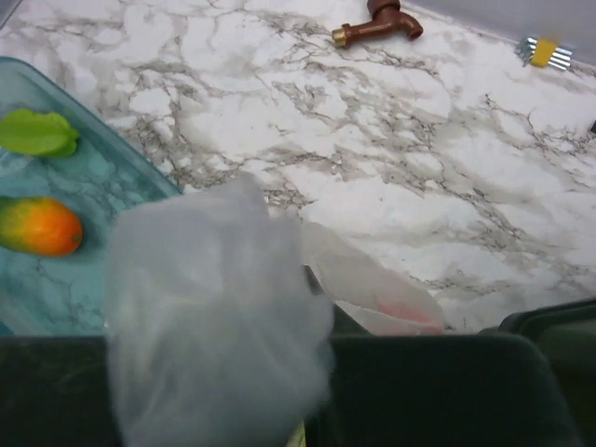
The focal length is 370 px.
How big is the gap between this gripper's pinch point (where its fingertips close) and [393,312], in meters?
0.24

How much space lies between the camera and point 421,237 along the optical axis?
39.9 centimetres

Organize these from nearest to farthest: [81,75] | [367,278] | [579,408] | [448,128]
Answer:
[579,408], [367,278], [448,128], [81,75]

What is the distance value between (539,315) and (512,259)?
13.4cm

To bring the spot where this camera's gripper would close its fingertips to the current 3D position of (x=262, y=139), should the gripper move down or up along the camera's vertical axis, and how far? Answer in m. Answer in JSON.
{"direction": "up", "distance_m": 0.124}

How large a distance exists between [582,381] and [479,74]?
0.37 meters

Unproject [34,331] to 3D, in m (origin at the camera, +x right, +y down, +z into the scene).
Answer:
(-0.296, 0.118, 0.402)

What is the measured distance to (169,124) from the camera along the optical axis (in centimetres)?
45.5

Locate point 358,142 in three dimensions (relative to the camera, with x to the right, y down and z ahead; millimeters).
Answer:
(68, -98, 431)

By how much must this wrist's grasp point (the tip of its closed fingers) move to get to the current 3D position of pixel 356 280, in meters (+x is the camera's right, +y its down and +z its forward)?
(0.064, 0.038, 0.230)

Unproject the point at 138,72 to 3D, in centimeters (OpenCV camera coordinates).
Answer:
(-21.3, -20.2, 47.7)

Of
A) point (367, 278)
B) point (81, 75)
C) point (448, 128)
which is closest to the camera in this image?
point (367, 278)

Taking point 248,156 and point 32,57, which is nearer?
point 248,156

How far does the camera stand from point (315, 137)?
0.44 m

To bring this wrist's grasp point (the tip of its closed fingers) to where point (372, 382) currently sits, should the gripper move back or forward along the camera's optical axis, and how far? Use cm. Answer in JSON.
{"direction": "back", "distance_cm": 11.8}

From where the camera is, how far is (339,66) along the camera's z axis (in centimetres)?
45.6

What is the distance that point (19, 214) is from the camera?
14.90 inches

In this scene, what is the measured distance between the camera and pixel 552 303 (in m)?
0.37

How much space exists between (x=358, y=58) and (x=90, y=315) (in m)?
0.44

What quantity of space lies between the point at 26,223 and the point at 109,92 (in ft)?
0.66

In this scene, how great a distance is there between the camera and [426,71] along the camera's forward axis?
446 millimetres

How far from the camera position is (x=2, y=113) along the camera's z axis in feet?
1.43

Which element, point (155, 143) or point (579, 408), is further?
point (155, 143)

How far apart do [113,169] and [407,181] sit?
0.35 metres

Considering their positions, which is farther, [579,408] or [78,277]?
[78,277]

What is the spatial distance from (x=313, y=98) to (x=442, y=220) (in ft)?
0.69

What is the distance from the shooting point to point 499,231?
1.292 feet
